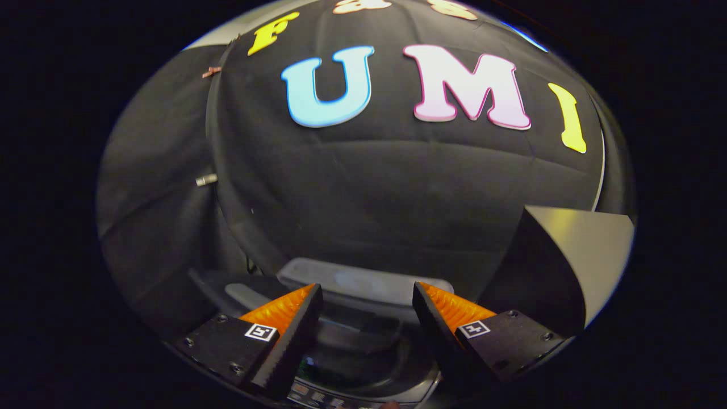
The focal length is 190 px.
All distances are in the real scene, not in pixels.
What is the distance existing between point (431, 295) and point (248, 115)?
0.824 meters

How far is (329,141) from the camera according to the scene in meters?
0.508

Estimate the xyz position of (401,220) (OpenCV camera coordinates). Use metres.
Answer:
(0.100, 0.029, 0.571)

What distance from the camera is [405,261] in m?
0.644

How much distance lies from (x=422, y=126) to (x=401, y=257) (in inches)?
19.34

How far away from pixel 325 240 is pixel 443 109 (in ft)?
2.099

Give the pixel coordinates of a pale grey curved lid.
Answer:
(363, 282)

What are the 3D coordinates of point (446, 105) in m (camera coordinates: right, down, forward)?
(0.203, -0.321, 0.381)

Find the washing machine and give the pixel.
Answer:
(363, 363)

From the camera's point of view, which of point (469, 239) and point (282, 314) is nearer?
point (282, 314)

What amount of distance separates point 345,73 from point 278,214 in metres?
0.645

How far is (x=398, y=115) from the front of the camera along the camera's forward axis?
1.402 feet

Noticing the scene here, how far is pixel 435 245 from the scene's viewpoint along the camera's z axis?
58.0 cm

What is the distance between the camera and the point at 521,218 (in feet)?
0.505

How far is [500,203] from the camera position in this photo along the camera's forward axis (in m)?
0.455

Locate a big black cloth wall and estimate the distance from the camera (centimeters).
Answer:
[386,187], 53.4 centimeters

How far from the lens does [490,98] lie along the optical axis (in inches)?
12.80

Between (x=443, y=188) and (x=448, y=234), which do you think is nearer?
(x=443, y=188)

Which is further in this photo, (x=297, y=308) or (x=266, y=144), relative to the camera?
(x=266, y=144)

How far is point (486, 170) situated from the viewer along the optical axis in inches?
16.90

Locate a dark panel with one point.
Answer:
[534,276]
